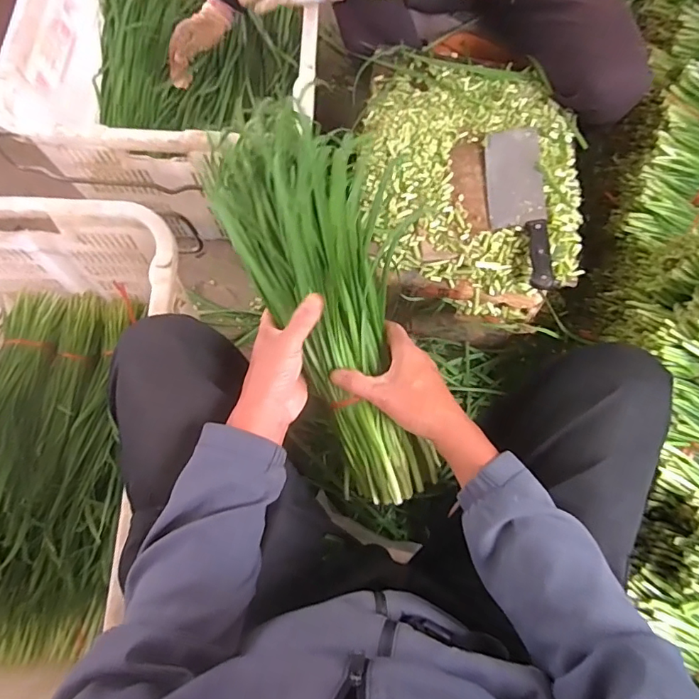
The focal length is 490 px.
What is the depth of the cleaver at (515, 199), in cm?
77.1
